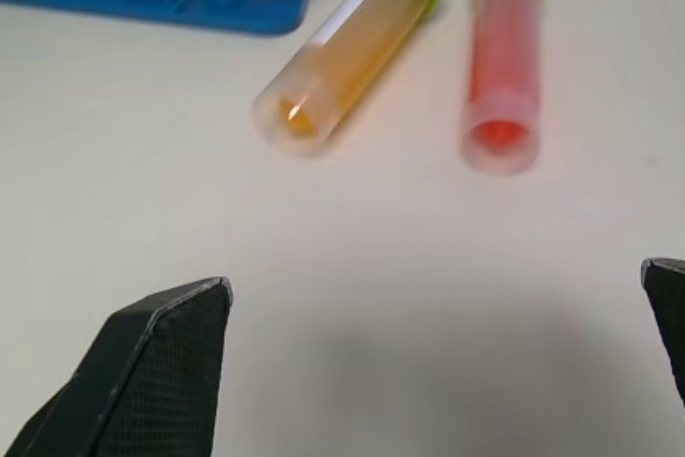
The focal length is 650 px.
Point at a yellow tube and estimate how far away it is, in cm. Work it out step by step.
Position in the image: (352, 46)
Edges: (324, 21), (383, 70)
Span in pixels = sqrt((383 - 324)^2 + (70 - 21)^2) = 77 px
Physical span: about 2.8 cm
Distance = focal length * physical span / span in pixels = 650 * 2.8 / 77 = 23.6 cm
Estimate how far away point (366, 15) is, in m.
0.241
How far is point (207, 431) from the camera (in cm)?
9.1
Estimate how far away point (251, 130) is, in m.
0.226
